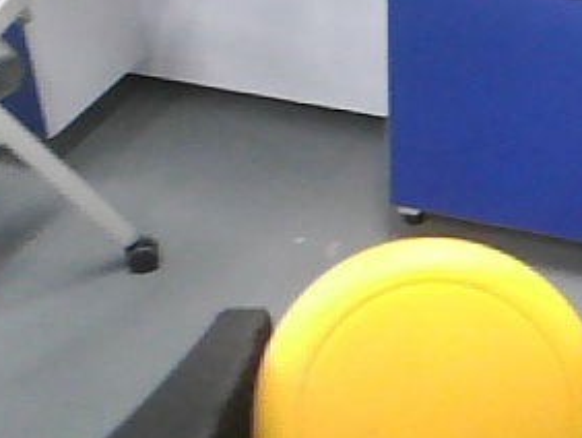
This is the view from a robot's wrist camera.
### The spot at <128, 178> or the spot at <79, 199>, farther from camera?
the spot at <128, 178>

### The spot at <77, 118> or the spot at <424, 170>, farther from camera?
the spot at <77, 118>

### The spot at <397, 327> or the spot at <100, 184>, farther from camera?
the spot at <100, 184>

